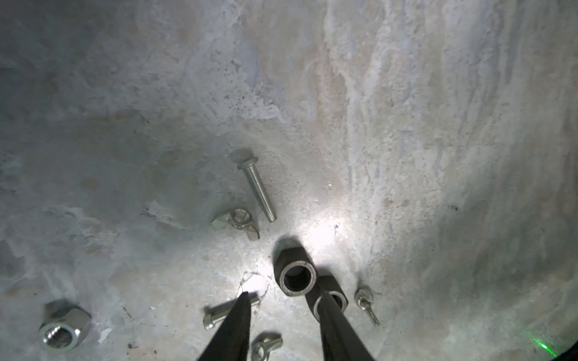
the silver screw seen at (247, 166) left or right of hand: left
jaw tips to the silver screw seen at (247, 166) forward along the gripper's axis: 4.1 centimetres
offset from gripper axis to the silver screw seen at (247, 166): left by 2.1 centimetres, then up by 4.5 centimetres
